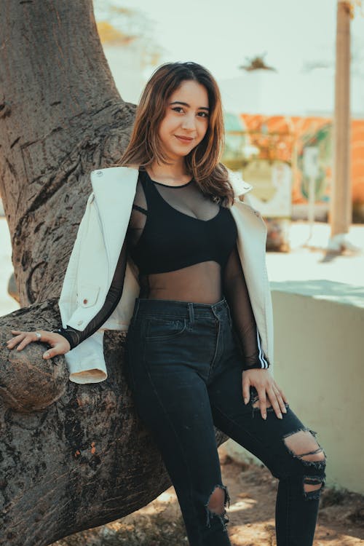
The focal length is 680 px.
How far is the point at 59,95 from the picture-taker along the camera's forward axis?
3686 mm

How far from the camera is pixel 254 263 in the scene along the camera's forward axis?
8.79 feet

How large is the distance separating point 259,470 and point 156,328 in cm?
238

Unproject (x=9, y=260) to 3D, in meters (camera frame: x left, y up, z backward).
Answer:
(3.15, 0.22, -12.46)

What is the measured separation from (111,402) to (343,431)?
1868 millimetres

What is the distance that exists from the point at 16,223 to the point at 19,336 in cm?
158

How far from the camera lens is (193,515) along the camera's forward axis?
2260 millimetres

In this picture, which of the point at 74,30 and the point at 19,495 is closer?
the point at 19,495

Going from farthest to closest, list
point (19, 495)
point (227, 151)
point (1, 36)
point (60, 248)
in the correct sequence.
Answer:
point (227, 151)
point (1, 36)
point (60, 248)
point (19, 495)

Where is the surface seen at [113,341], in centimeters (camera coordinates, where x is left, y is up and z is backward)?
(26, -26, -259)

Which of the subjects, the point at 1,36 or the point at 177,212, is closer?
the point at 177,212

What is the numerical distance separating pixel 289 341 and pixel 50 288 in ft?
5.52

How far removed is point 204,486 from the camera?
7.43ft

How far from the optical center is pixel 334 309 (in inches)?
149

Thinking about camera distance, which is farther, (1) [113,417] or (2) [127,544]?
(2) [127,544]

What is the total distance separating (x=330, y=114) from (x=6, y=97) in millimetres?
19597

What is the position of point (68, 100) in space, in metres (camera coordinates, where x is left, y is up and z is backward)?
(0.61, 0.92, -3.67)

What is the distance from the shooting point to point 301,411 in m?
4.06

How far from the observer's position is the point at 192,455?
90.0 inches

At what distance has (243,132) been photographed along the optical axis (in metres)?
14.0

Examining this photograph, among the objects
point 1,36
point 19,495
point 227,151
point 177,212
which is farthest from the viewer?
point 227,151

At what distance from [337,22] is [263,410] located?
1249 cm

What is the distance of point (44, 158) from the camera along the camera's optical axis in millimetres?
3561
